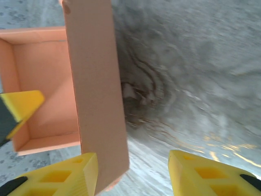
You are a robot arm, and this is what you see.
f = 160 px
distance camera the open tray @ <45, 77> around 21.2 cm
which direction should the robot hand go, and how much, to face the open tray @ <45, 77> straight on 11.5 cm to the left / 0.7 cm up
